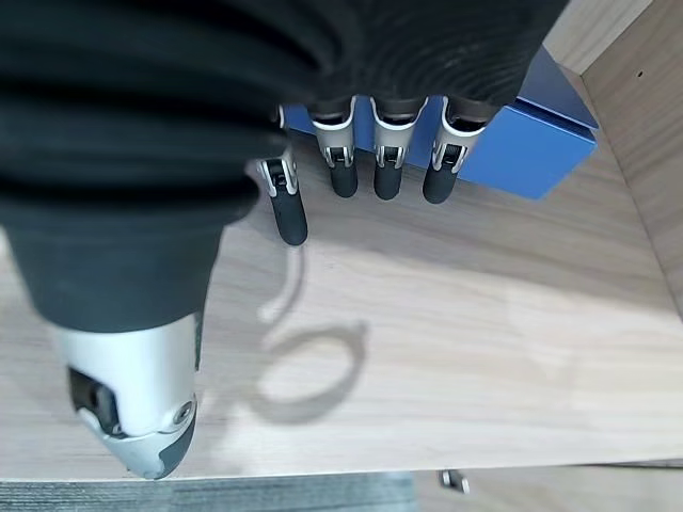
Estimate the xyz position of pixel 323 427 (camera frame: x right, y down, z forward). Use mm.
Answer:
(0, 58, 125)

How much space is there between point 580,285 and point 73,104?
25.7 cm

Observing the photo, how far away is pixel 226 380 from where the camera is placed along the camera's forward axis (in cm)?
12.0

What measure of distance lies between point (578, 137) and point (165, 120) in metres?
0.178

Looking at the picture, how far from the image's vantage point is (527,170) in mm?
166

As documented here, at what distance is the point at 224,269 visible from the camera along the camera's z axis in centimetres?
13.7

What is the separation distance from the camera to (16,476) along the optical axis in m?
0.091

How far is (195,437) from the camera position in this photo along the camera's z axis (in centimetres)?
11.1

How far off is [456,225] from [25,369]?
19.8 cm

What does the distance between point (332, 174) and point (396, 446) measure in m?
0.120

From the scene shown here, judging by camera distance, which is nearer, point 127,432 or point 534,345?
point 127,432

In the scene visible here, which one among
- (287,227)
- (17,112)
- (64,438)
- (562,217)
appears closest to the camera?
(17,112)

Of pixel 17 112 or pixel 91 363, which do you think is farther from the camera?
pixel 91 363

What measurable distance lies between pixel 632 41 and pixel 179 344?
460 millimetres

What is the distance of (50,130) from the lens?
0.128 feet

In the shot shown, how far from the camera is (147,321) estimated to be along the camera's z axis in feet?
0.198

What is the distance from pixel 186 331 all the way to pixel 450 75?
0.075 meters

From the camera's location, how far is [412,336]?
155 mm

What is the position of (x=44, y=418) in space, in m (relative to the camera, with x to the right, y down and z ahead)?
(-0.081, 0.043, 0.098)

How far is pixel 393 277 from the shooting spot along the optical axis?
16.5cm

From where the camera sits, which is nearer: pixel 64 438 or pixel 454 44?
pixel 454 44

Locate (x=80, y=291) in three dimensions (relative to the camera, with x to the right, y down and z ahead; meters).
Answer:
(-0.038, 0.003, 0.053)

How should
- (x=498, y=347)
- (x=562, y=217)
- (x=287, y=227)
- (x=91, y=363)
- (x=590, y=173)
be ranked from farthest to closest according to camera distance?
(x=590, y=173) → (x=562, y=217) → (x=498, y=347) → (x=287, y=227) → (x=91, y=363)
